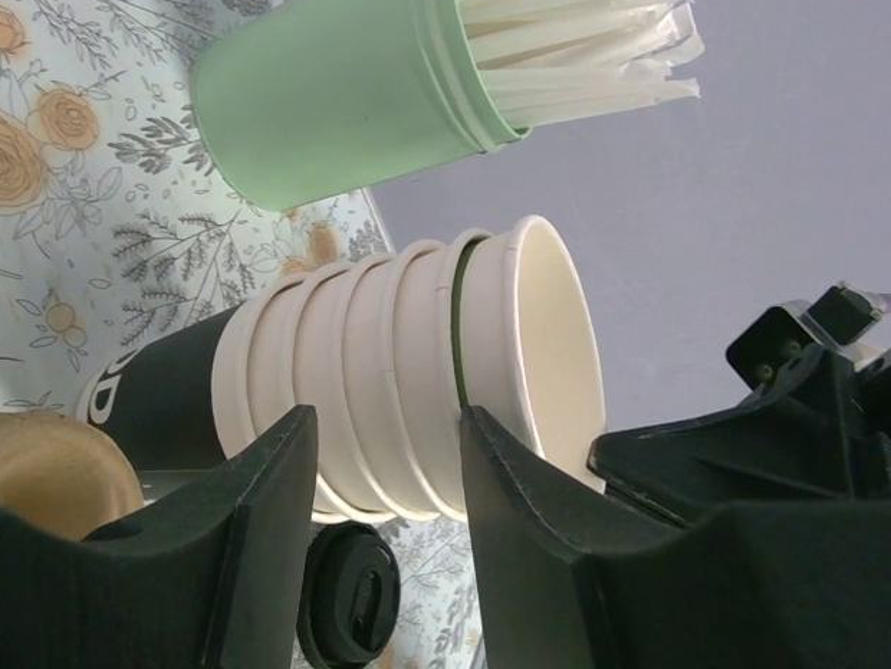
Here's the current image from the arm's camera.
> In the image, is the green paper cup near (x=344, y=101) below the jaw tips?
no
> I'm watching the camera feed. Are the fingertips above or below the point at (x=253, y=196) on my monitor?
below
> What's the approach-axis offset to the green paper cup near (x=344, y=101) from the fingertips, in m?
0.193
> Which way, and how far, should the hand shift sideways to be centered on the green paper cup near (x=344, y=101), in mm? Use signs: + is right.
-25
